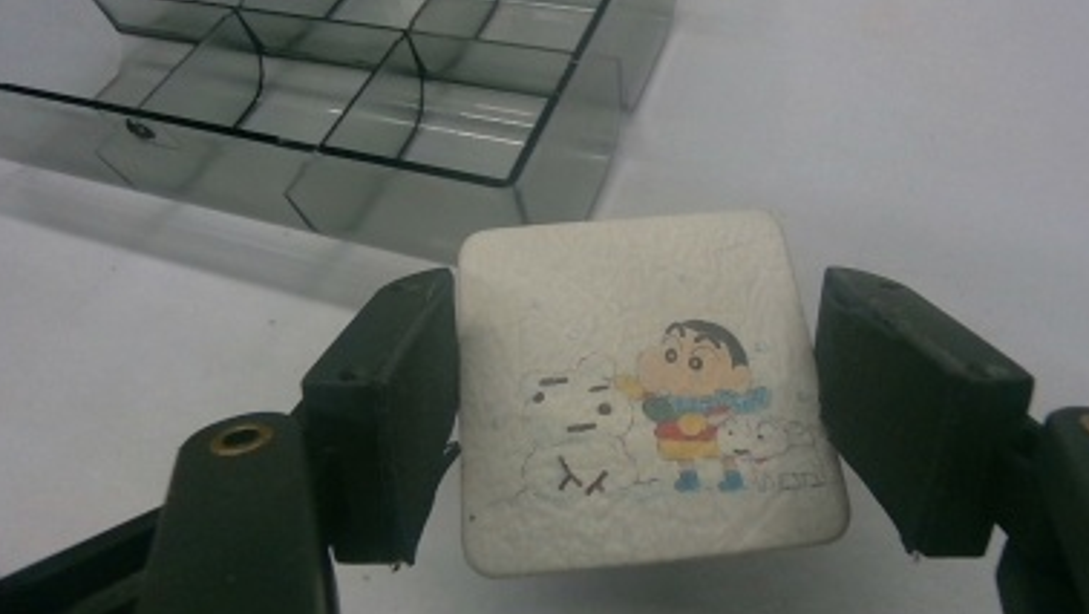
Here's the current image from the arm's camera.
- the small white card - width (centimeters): 5.1
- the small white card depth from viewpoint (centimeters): 8.5
